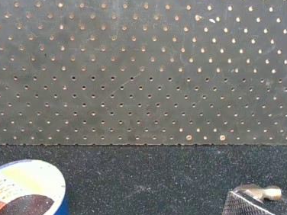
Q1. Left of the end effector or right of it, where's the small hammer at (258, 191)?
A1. right

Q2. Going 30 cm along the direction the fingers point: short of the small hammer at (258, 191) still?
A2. No.

